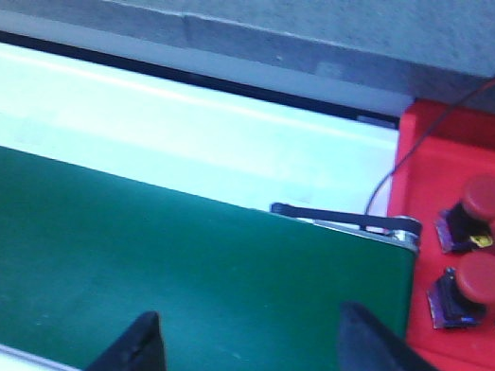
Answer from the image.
If you had to point to where the red button at <487, 201> is, would you point left or right of centre?
=> right
Is the left half of the image free of the red button at <487, 201>?
=> yes
